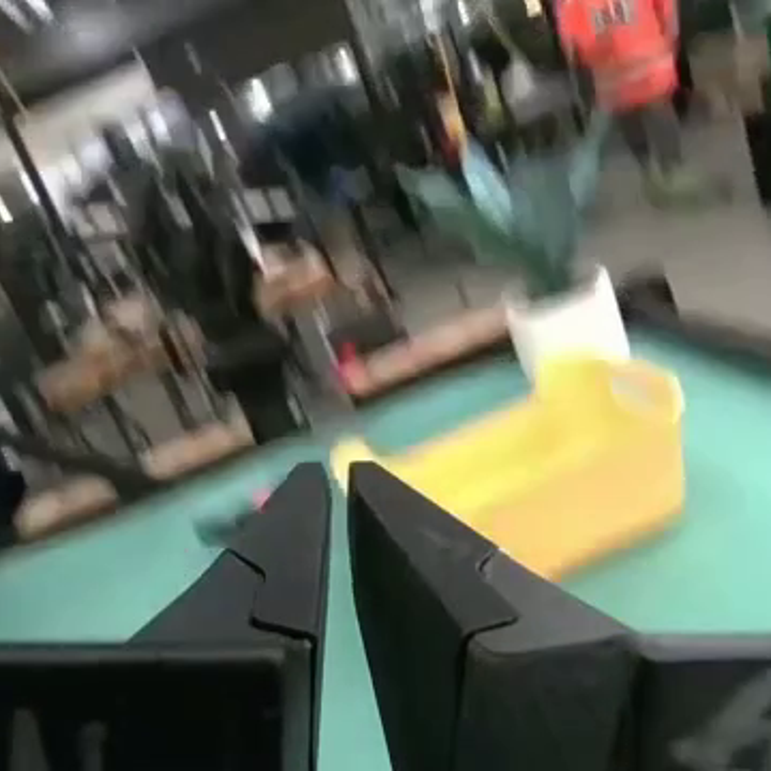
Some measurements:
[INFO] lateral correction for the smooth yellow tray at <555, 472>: right
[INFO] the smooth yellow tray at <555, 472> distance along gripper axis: 24.2 centimetres
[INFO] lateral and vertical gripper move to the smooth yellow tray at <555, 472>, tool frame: right by 13.8 centimetres, down by 12.5 centimetres
